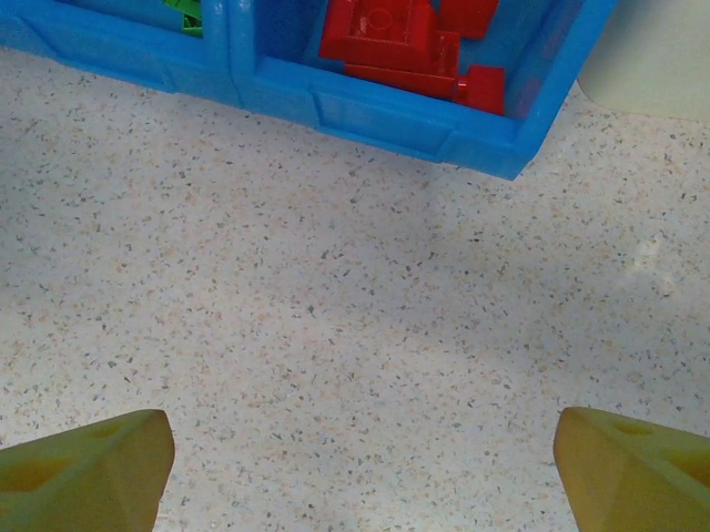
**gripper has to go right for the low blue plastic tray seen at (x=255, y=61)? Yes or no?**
No.

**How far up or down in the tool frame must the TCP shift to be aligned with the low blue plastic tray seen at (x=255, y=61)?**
For the arm to point straight at the low blue plastic tray seen at (x=255, y=61), its up/down shift in the gripper's own frame is 7.1 centimeters up.

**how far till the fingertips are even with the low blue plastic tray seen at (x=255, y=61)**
The low blue plastic tray seen at (x=255, y=61) is 15.9 centimeters ahead.

